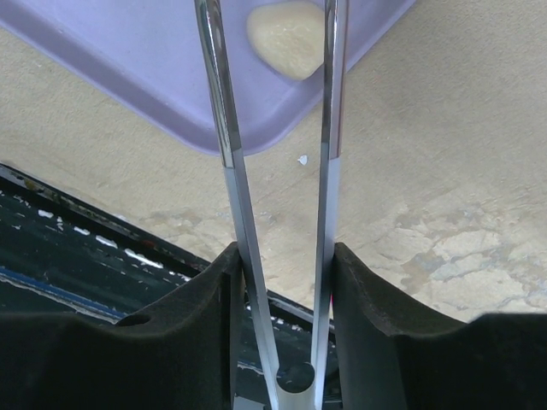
How far from the camera would you say the surface at <201, 118> is, in mm? The depth is 179 mm.
Out of the surface at <121, 219> and the surface at <208, 117>, which is closer in? The surface at <208, 117> is nearer.
depth from camera for the surface at <402, 219>
Give it in mm. 224 mm from the camera.
What depth would a depth sensor at the camera report for the surface at <508, 266>, in mm? Estimated at 255 mm.
Looking at this photo, what's the depth of the surface at <93, 298>, in mm? Maybe 260 mm.
